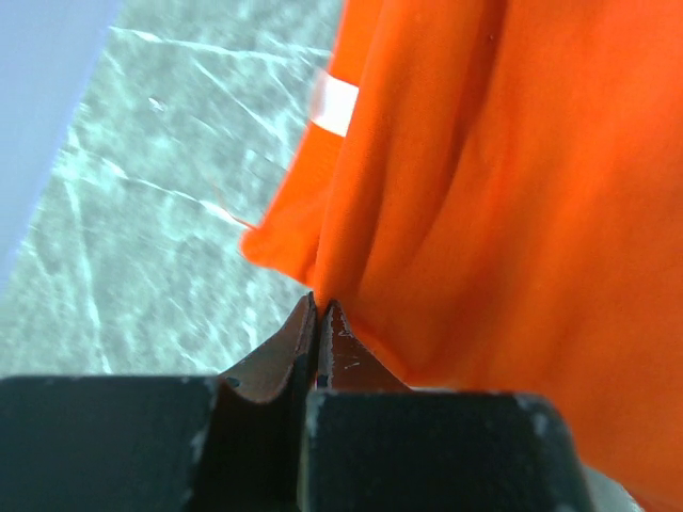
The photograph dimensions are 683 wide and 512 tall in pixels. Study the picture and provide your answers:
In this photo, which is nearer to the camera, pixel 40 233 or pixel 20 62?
pixel 20 62

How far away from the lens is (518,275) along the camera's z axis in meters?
0.159

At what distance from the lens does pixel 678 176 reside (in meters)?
0.137

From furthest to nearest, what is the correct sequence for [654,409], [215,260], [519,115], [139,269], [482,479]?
[139,269], [215,260], [519,115], [654,409], [482,479]

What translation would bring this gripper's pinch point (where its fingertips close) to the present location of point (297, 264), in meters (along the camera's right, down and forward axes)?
(-0.017, -0.015, 0.075)

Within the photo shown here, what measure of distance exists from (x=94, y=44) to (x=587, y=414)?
0.402 meters

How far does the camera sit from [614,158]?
14.5cm

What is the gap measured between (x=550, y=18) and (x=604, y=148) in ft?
0.173

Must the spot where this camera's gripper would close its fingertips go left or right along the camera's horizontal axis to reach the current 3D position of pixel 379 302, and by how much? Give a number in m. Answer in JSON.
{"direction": "right", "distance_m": 0.021}

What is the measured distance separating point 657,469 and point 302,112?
222mm

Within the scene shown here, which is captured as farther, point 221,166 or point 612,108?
point 221,166

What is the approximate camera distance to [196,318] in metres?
0.260

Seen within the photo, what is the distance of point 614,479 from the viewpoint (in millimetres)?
145

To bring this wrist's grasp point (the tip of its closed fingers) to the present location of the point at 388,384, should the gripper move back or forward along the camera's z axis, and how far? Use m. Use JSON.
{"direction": "back", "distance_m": 0.115}

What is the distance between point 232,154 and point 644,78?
20.7 centimetres

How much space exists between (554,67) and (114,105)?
0.301 m

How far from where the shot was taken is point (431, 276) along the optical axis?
0.164 metres

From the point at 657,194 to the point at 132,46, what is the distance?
1.124ft

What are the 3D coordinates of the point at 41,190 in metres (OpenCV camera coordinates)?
(-0.251, -0.057, 0.347)

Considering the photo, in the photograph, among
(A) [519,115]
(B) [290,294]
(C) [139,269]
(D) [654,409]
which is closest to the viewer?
(D) [654,409]

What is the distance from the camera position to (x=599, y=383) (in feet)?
0.474

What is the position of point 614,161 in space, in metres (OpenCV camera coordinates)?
(0.096, -0.034, 0.145)

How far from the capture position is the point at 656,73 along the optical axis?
140 millimetres

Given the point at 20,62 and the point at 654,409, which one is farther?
the point at 20,62

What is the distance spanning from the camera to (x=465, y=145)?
163mm

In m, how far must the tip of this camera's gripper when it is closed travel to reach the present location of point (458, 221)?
0.064

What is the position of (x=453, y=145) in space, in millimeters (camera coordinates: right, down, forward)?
(44, -44, 161)
